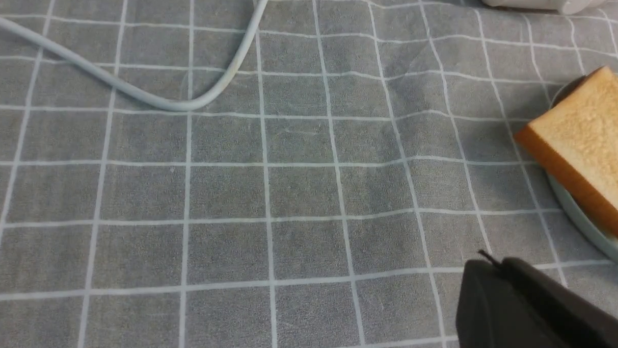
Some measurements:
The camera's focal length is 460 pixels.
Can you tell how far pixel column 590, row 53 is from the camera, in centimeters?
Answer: About 40.2 cm.
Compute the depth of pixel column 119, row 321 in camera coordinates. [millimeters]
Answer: Approximately 228 mm.
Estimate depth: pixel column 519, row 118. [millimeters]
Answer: The camera is 346 mm from pixel column 519, row 118.
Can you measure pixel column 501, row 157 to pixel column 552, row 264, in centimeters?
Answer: I get 7.9 cm.
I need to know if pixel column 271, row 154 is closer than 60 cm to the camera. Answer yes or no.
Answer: yes
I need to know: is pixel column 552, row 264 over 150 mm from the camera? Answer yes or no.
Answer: yes
